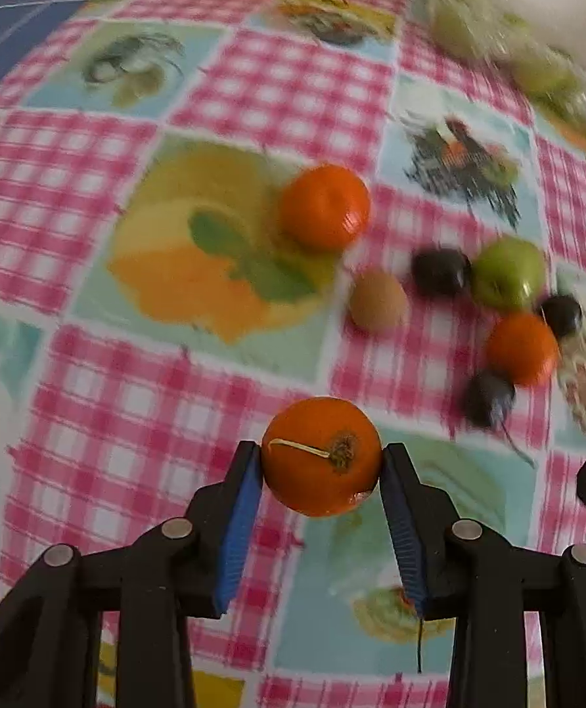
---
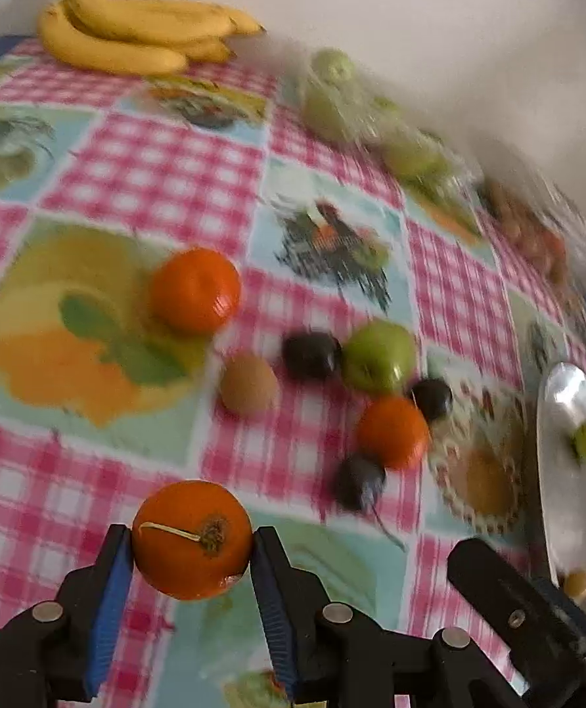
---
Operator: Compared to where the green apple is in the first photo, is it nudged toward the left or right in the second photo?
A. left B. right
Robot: A.
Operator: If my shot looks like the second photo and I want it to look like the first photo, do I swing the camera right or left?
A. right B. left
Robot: B.
